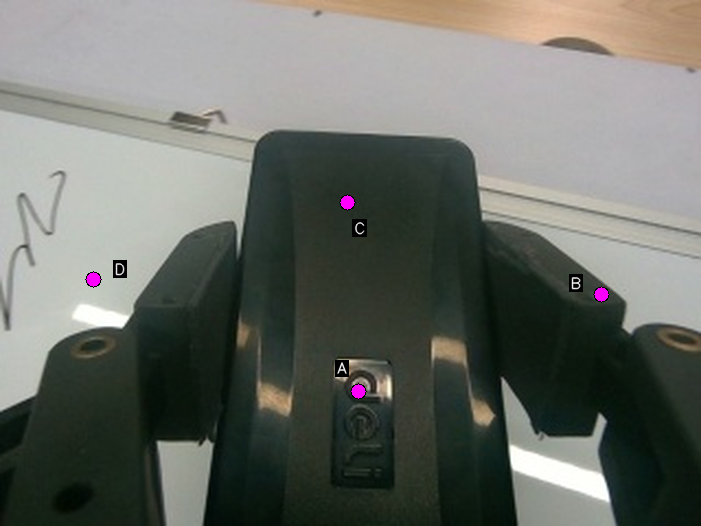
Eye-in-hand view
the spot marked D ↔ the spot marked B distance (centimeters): 17.7
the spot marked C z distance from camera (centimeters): 8.9
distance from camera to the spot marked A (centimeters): 7.5
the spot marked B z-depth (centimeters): 7.0
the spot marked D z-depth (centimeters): 18.2
